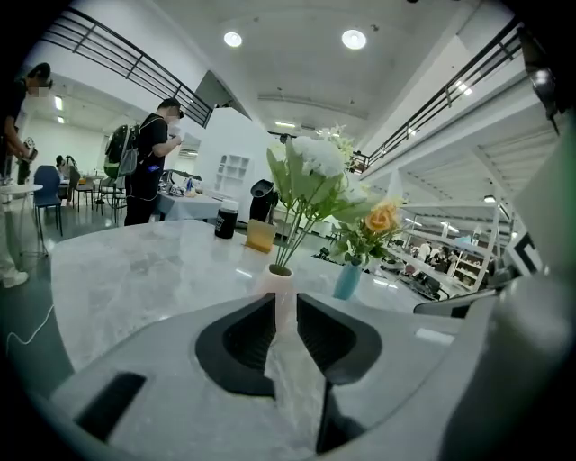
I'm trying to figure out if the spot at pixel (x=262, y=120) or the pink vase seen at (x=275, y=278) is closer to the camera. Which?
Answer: the pink vase seen at (x=275, y=278)
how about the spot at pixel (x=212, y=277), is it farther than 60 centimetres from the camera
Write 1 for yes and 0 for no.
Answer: 0
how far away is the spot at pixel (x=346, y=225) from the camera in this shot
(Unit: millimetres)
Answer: roughly 271 millimetres
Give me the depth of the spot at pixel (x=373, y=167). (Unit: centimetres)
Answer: roughly 344.1 centimetres
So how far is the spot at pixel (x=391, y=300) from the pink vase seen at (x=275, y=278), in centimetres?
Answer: roughly 49.7 centimetres
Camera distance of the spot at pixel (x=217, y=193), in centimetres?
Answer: roughly 349.4 centimetres
